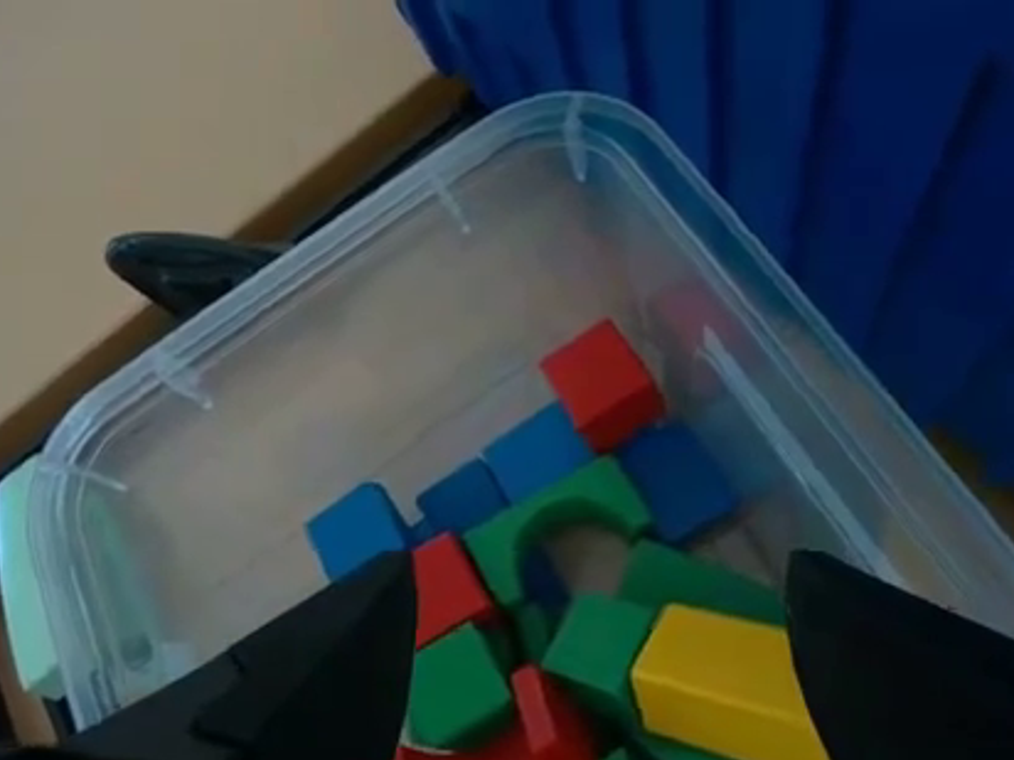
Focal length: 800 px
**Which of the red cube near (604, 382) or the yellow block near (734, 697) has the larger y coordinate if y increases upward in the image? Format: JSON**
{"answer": "the red cube"}

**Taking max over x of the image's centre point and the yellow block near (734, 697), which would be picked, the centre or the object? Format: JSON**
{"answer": "the object"}

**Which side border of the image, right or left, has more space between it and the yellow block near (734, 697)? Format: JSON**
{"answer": "left"}

